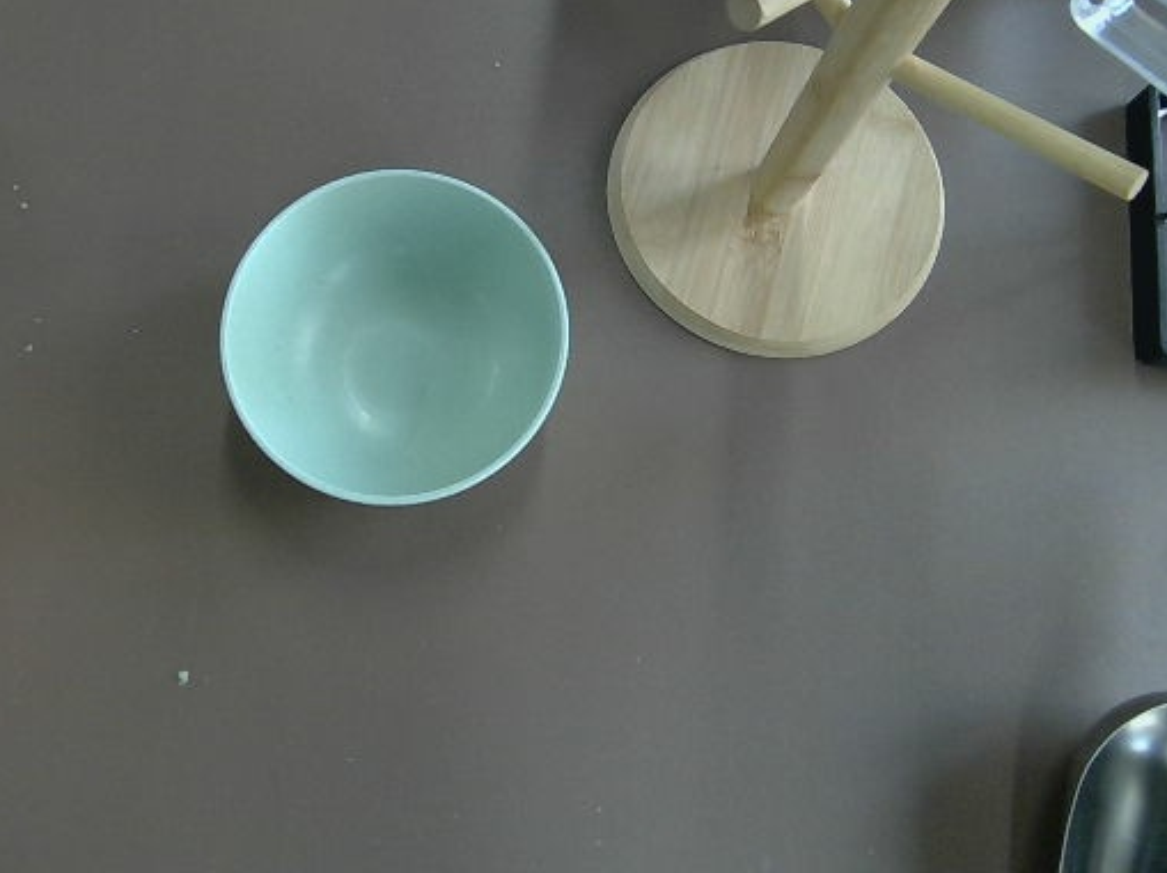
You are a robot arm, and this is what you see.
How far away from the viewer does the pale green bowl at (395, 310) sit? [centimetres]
45.5 centimeters
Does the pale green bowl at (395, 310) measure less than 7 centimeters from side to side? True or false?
false
